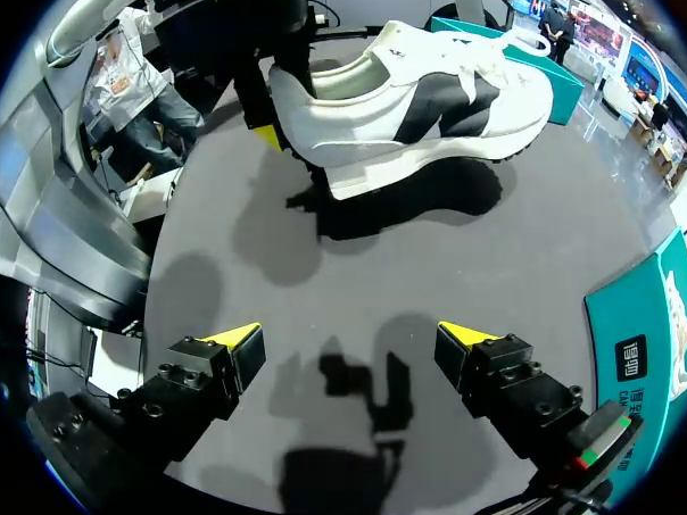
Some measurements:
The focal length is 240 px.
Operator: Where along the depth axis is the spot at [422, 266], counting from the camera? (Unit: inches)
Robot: 10.0 in.
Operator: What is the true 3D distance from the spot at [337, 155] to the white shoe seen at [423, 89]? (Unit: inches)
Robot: 3.4 in.
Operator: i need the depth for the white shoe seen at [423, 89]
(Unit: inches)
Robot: 5.6 in.
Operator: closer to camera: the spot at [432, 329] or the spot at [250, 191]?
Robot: The spot at [432, 329].
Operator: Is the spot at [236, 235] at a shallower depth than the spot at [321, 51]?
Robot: Yes.
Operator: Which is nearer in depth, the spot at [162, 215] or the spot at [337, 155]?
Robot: The spot at [337, 155].
